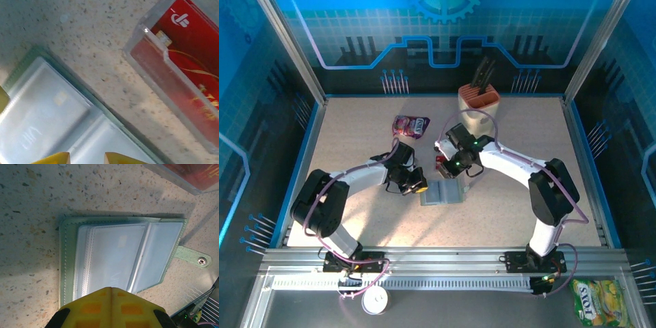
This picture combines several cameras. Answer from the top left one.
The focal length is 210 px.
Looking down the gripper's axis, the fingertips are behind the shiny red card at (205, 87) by 1.9 inches.
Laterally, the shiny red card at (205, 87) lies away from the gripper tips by 2.9 inches right.
